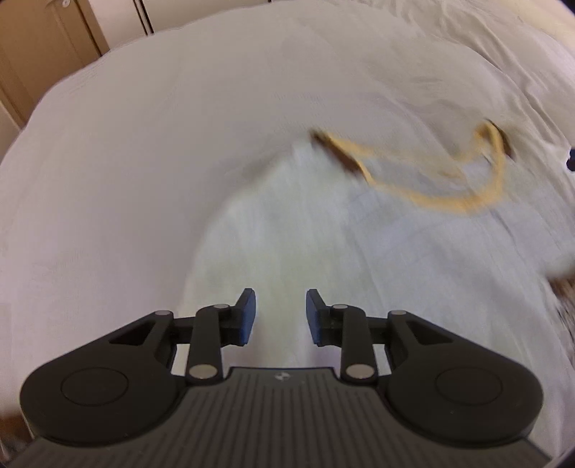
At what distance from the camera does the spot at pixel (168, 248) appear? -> 10.4 in
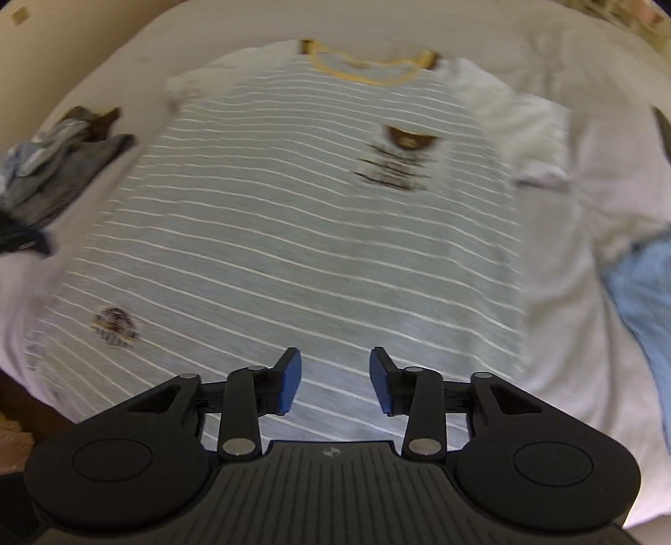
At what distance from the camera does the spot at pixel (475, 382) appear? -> 3.4 in
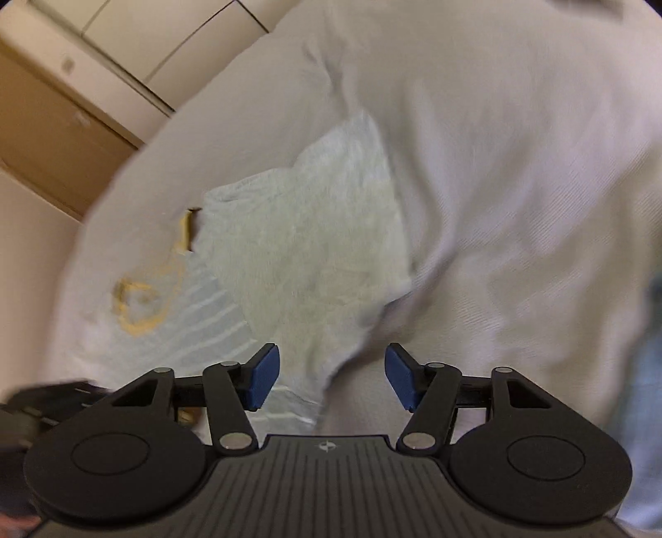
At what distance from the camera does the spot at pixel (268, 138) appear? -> 12.7 in
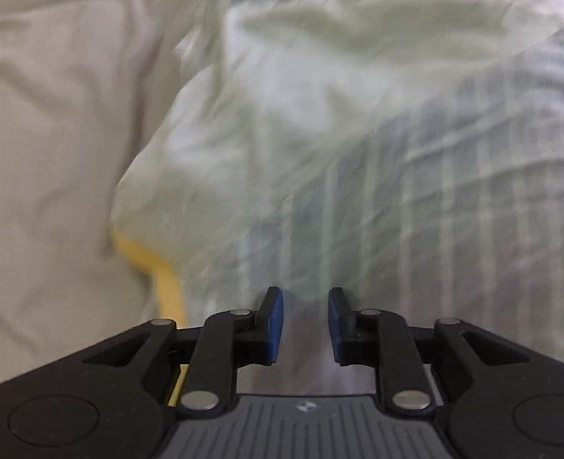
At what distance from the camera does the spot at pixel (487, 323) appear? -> 5.4 in
